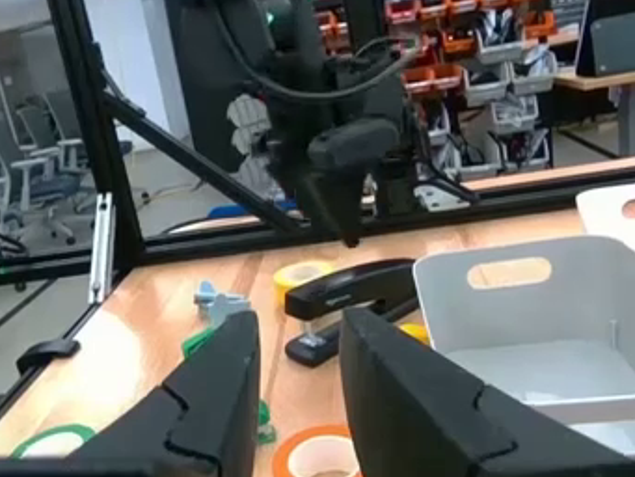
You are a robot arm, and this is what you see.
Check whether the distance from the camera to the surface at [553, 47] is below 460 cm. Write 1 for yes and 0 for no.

1

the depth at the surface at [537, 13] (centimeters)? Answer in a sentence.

The distance between the lens and the surface at [537, 13] is 230 cm.

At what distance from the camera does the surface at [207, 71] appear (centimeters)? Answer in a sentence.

Looking through the camera, the surface at [207, 71] is about 39 cm away.

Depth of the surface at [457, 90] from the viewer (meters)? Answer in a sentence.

The estimated depth of the surface at [457, 90] from the camera is 2.36 m.

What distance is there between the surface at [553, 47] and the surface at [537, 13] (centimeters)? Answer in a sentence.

The actual distance between the surface at [553, 47] and the surface at [537, 13] is close to 23 cm.

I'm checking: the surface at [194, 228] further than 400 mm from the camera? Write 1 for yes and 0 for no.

1

